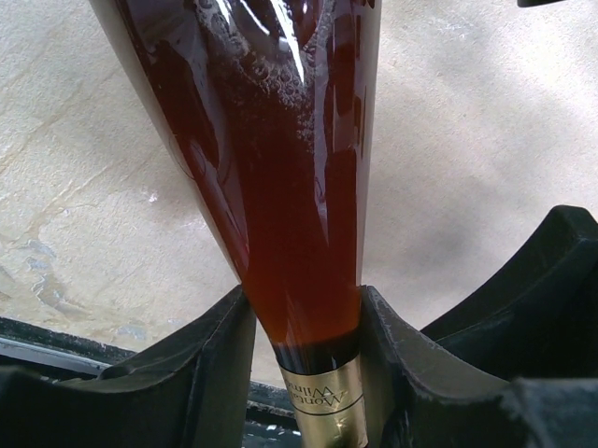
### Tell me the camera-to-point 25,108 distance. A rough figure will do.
6 inches

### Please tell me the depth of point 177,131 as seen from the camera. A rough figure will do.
3 inches

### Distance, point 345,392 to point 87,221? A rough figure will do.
5 inches

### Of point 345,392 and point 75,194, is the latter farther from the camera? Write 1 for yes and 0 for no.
1

